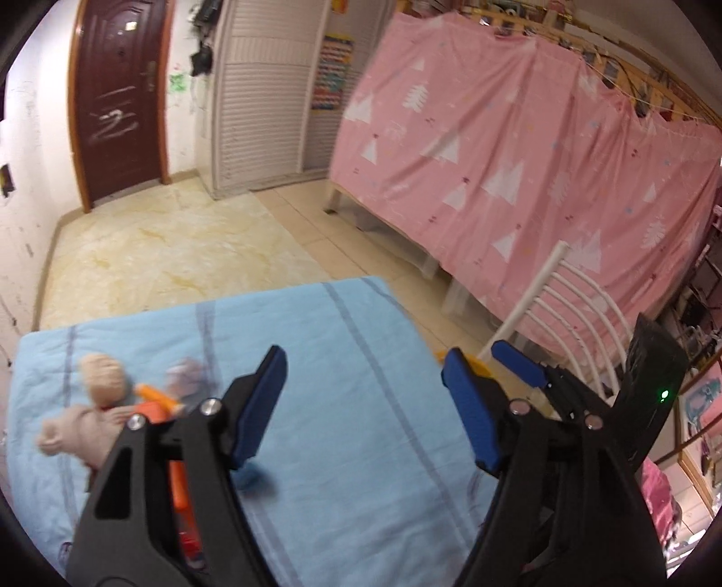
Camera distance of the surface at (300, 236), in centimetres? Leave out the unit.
173
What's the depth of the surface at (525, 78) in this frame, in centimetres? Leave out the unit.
86
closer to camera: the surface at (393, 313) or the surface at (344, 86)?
surface at (393, 313)
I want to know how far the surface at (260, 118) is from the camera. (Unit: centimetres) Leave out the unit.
166
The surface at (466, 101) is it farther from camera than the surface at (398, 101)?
No
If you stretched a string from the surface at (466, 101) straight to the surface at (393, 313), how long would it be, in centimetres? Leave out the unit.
128
